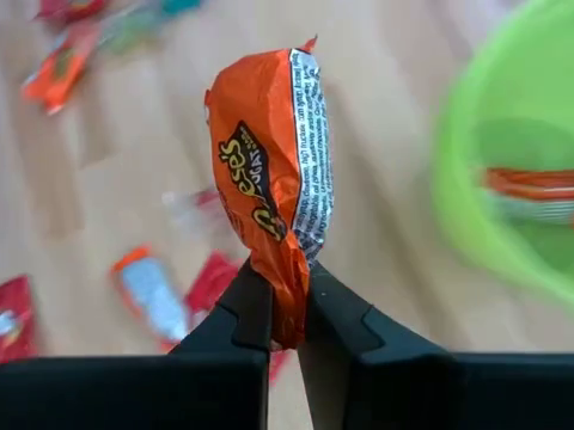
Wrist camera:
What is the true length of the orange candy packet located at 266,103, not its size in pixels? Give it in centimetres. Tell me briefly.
I'd guess 6.9 cm.
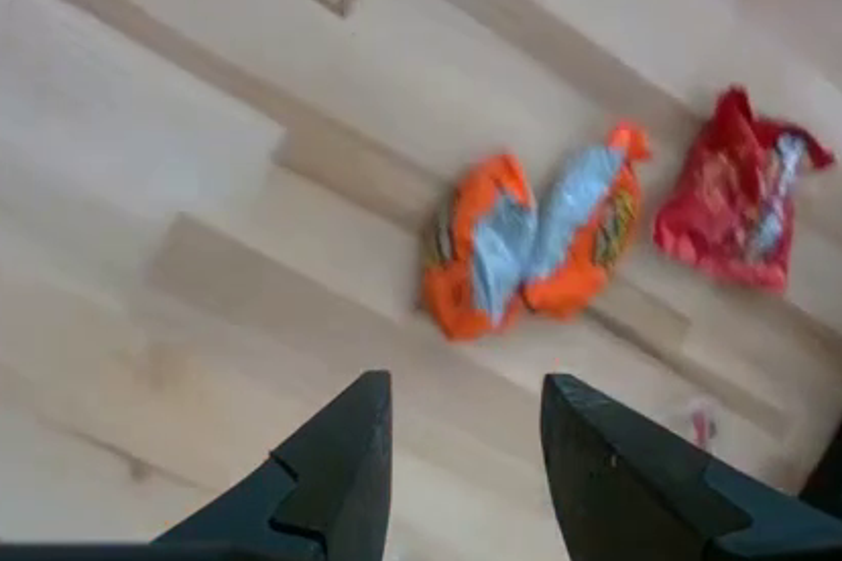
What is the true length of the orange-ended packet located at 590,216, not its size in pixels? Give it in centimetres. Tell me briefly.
I'd guess 6.8 cm.
